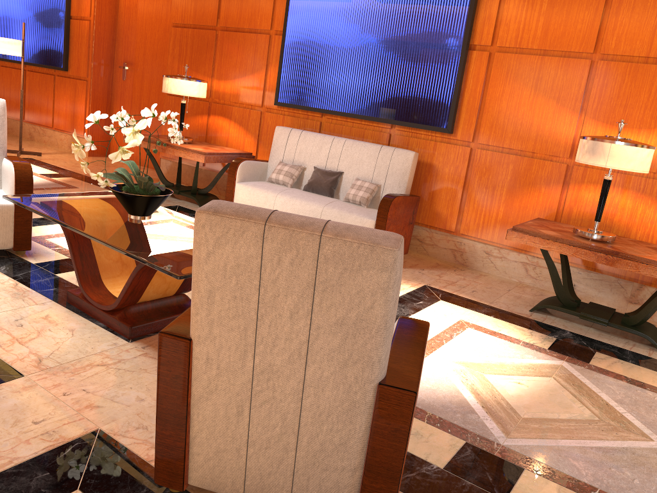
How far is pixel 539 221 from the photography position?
4266mm

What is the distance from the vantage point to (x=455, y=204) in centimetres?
502

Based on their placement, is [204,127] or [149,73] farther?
[149,73]

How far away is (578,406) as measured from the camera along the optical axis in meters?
2.75

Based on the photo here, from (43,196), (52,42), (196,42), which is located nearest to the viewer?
(43,196)

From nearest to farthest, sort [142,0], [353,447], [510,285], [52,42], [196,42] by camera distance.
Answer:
1. [353,447]
2. [510,285]
3. [196,42]
4. [142,0]
5. [52,42]

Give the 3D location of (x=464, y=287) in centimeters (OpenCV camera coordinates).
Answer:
(106, 50, 442)

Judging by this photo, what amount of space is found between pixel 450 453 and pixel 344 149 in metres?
3.47

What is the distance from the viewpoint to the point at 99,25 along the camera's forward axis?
7.74 meters

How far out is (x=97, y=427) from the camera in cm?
205

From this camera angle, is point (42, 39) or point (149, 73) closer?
point (149, 73)

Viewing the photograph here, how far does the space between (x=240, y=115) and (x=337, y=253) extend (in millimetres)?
5203

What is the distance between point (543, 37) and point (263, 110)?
2947 mm

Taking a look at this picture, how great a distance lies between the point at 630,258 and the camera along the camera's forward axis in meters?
3.52

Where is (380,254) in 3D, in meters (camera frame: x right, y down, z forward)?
(0.13, 0.07, 1.36)

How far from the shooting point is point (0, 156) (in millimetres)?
3843

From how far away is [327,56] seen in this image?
18.2 ft

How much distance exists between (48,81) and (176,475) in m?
8.10

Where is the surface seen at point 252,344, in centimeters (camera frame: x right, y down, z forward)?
(-20, 32, 153)

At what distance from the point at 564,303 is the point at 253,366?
120 inches

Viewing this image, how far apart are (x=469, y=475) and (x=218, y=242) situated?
1.35 metres

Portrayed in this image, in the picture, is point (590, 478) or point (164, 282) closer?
point (590, 478)

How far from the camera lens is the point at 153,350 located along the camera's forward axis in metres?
2.68
